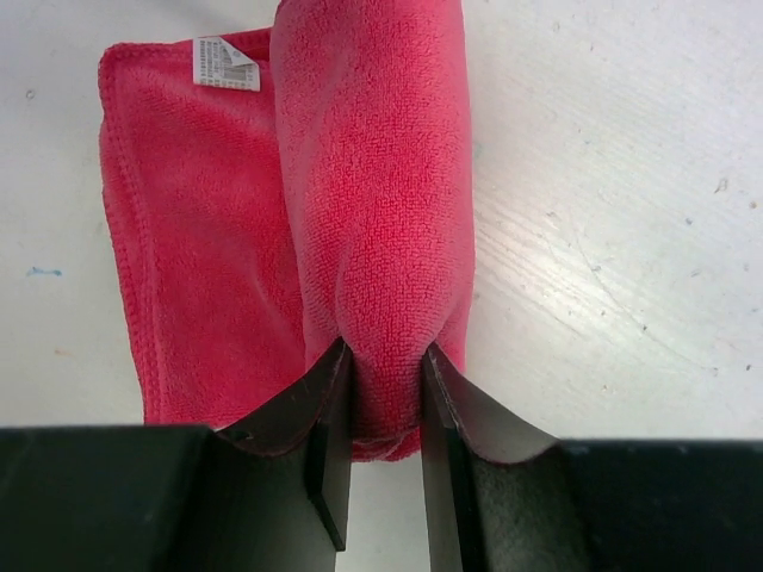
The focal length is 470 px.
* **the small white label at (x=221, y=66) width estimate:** 0.7 inches
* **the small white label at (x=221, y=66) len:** 0.9 inches
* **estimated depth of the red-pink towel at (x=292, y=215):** 6.0 inches
